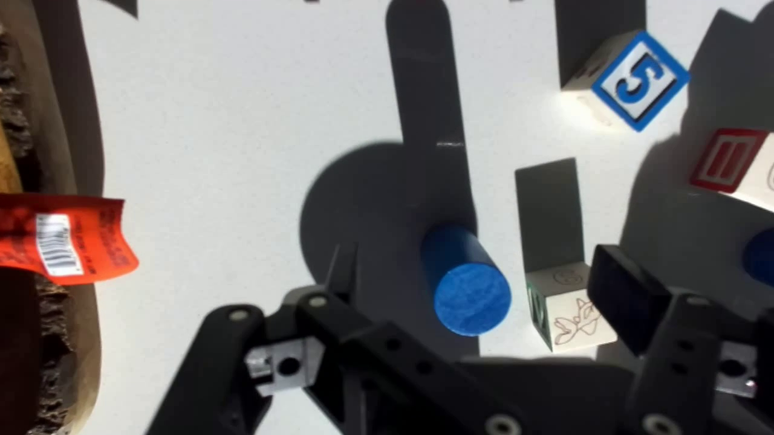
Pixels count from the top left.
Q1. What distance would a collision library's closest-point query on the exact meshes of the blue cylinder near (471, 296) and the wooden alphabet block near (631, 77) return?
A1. 2.8 in

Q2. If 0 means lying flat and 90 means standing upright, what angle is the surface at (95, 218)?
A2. 6°

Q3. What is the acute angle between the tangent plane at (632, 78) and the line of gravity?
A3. 89°

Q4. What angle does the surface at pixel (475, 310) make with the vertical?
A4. 90°

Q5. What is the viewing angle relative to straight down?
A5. 14°

